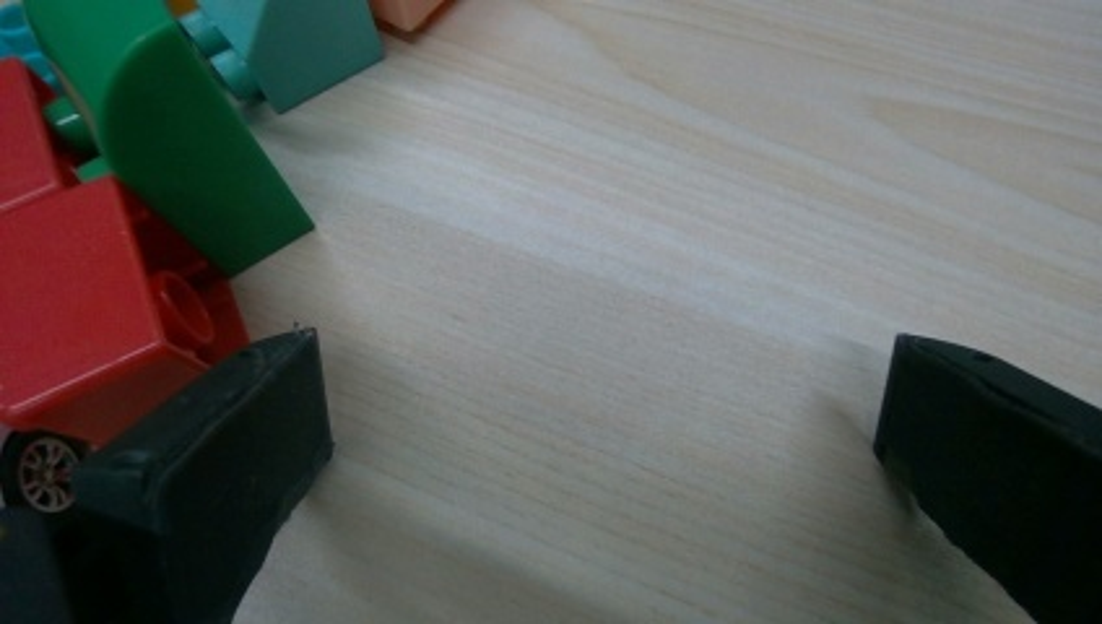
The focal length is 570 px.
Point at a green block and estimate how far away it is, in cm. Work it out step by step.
Pixel: (175, 144)
Endpoints: (100, 160), (219, 82)
Apparent span = √((219 - 100)² + (160 - 82)²) = 142 px
Real span ≈ 2.0 cm
Depth = focal length × real span / apparent span = 570 × 2.0 / 142 = 8.0 cm
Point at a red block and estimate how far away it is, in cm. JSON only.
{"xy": [81, 305], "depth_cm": 7.3}
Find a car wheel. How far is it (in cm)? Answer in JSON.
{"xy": [37, 466], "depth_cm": 8.2}
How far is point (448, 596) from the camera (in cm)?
8.7
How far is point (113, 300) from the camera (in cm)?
7.3
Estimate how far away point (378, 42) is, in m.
0.131
